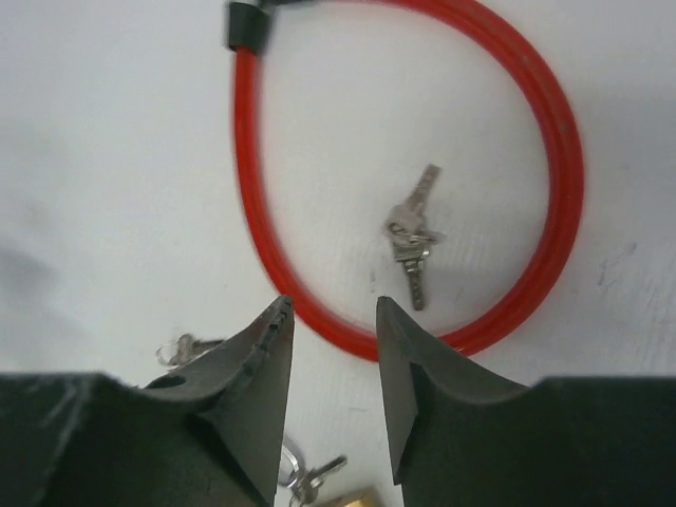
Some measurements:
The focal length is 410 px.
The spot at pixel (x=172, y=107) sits 28.4 centimeters from the camera.
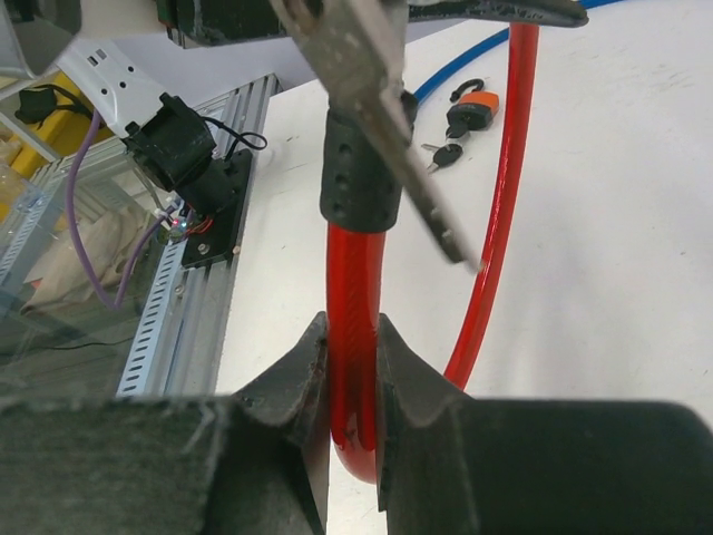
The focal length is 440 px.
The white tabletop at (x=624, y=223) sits 34.3 centimeters from the camera.
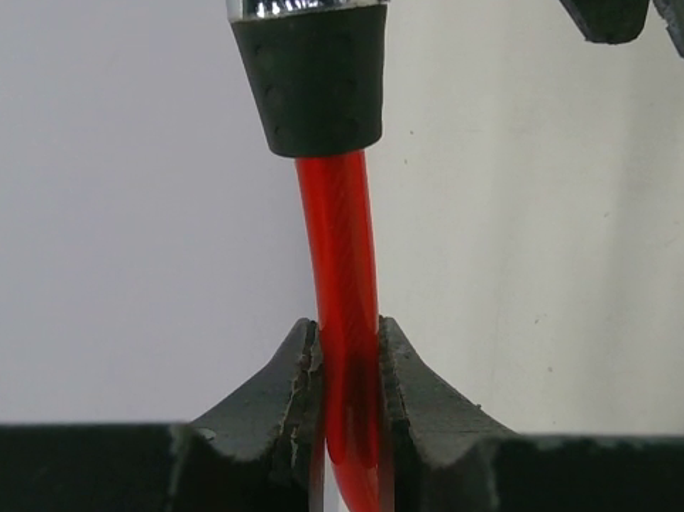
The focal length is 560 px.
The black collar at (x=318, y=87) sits 8.3 centimeters from the camera.
